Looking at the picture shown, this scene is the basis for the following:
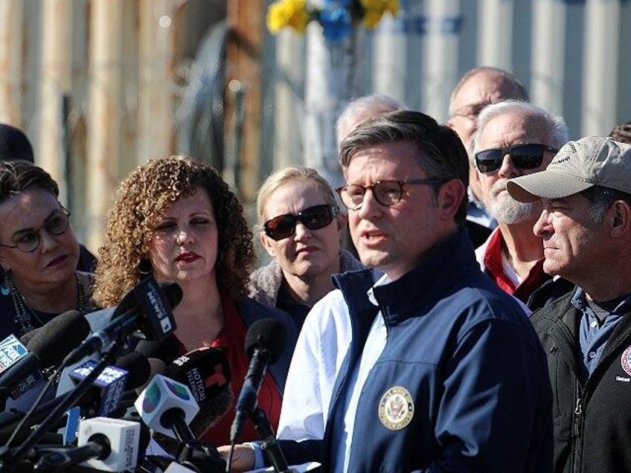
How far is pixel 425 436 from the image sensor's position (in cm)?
705

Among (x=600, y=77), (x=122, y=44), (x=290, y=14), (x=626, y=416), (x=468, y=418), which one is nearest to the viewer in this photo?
(x=468, y=418)

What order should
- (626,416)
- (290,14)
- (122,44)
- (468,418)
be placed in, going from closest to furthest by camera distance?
(468,418)
(626,416)
(290,14)
(122,44)

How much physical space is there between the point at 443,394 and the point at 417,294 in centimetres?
46

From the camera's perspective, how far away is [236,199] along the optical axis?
36.2 ft

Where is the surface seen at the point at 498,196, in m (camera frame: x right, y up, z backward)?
(0.72, 0.16, -10.95)

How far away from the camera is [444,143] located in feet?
25.1

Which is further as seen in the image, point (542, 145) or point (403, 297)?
point (542, 145)

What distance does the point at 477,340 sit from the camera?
7016 millimetres

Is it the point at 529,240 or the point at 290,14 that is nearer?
the point at 529,240

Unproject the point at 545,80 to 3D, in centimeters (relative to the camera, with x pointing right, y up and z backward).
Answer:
(190, 128, -2302)

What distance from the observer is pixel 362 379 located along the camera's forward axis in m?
7.43

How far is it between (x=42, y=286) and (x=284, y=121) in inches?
551

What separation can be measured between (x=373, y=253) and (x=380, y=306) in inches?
7.2

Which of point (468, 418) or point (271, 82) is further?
point (271, 82)

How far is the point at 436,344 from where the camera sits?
7.11 m

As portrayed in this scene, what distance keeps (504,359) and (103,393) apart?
3.54 feet

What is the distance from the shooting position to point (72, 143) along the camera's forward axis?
98.8 feet

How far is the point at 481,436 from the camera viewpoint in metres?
6.81

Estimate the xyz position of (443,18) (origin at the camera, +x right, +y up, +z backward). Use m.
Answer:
(1.16, 1.97, -25.31)

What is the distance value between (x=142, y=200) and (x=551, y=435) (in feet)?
11.7

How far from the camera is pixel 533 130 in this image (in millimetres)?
11016

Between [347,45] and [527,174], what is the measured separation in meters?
8.69
